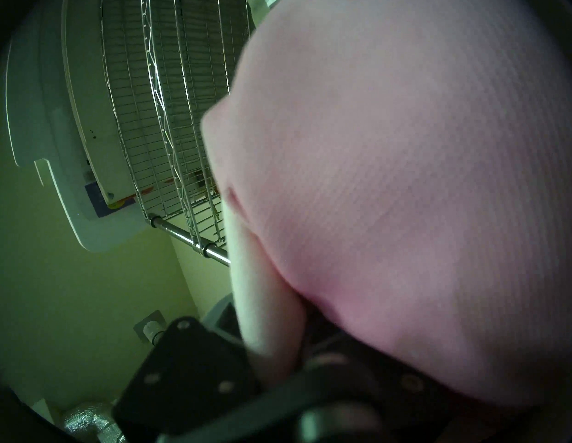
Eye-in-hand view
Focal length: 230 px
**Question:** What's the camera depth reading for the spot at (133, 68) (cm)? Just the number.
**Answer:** 43.3

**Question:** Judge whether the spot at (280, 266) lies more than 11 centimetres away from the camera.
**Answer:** No.

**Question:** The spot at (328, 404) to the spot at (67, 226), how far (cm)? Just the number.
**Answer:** 190.2

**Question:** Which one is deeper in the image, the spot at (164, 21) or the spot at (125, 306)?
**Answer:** spot at (125, 306)

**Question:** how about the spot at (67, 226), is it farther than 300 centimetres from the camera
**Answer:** No.

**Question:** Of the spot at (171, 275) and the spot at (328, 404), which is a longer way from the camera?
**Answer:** spot at (171, 275)

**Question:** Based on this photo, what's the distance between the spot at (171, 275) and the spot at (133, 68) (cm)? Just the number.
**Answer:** 198.1

